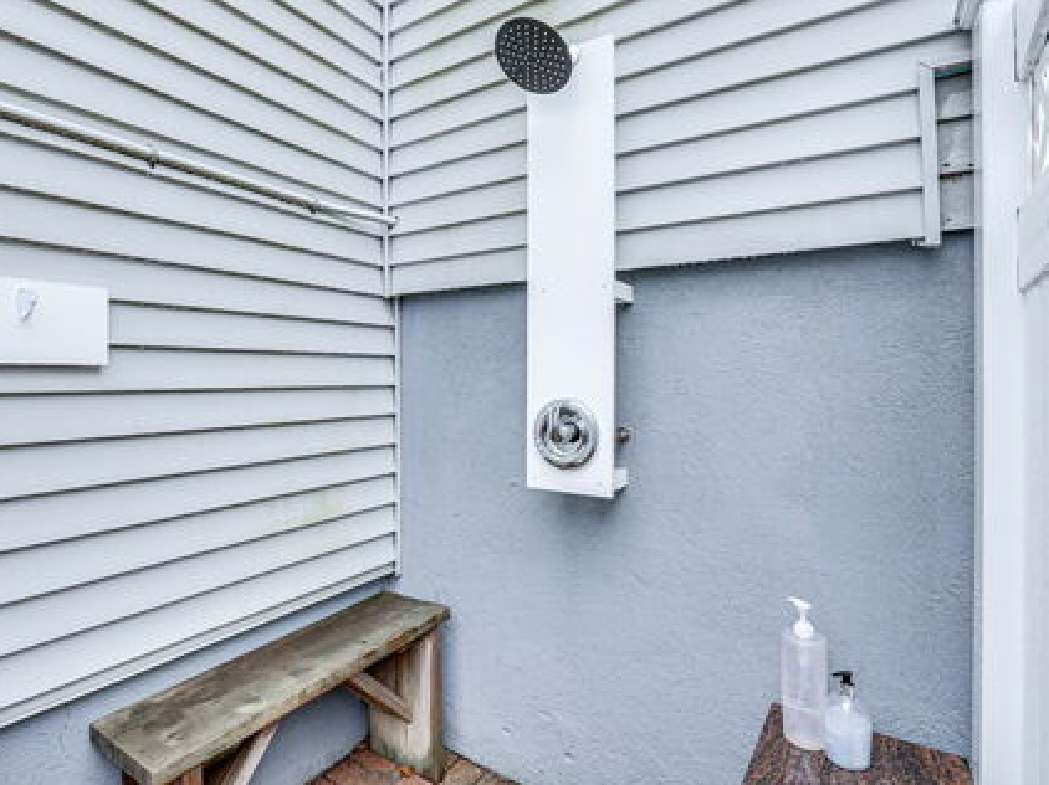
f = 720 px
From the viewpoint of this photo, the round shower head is 1.54 metres away.
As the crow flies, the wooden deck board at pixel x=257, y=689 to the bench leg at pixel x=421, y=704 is 0.55 metres.
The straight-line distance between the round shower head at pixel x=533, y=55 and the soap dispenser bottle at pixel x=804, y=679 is 1.38 metres.
